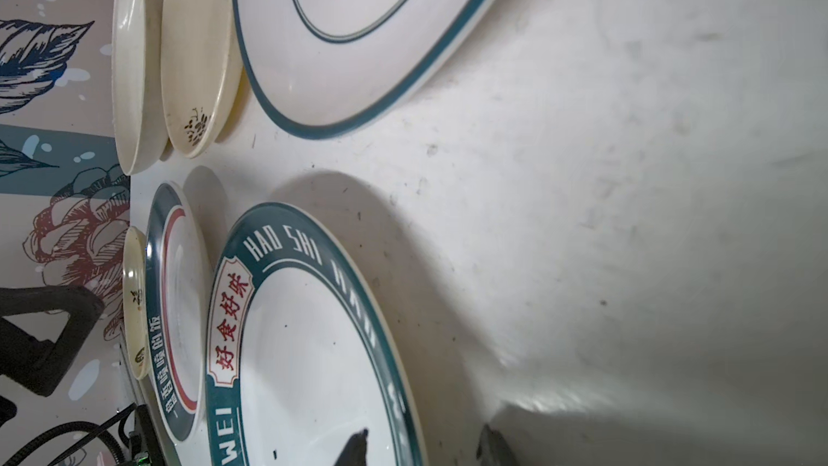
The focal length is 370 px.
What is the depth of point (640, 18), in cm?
6.8
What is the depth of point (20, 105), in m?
0.476
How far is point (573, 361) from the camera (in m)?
0.081
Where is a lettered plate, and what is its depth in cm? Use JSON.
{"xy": [178, 263], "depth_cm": 29.9}
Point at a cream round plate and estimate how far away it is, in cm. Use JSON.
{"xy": [200, 45], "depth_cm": 26.3}
